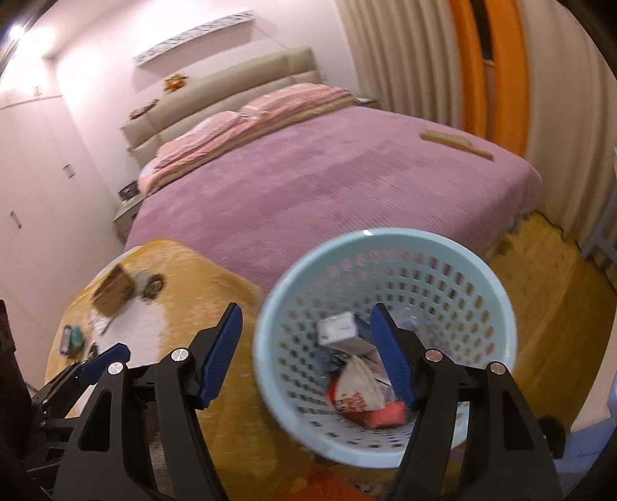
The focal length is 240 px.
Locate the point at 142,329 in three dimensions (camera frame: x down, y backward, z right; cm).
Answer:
(10.5, -24.5, -21.9)

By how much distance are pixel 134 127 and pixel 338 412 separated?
232.3cm

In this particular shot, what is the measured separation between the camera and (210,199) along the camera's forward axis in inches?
36.28

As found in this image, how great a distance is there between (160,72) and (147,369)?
244.6cm

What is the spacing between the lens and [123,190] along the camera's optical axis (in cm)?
180.1

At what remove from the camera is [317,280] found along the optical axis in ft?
0.978

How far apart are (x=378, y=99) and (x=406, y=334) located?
8.128ft

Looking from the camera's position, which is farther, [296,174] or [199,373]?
[296,174]

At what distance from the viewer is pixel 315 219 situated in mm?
623

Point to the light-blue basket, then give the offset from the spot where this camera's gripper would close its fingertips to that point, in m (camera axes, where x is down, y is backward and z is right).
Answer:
(498, 293), offset (0.007, -0.053, 0.192)

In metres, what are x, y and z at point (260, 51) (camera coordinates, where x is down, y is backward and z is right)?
(-1.881, -1.616, -0.458)

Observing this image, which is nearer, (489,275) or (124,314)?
(489,275)

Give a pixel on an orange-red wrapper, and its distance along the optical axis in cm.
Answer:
[355,393], 29.6 cm

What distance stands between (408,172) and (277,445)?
30.00 inches

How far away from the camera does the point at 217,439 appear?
142 millimetres

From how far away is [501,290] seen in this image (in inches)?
7.19

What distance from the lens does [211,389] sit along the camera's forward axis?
2.69 inches

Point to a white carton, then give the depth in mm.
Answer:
[339,330], 299 mm

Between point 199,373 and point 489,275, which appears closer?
point 199,373

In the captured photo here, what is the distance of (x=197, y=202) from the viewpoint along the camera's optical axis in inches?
36.96
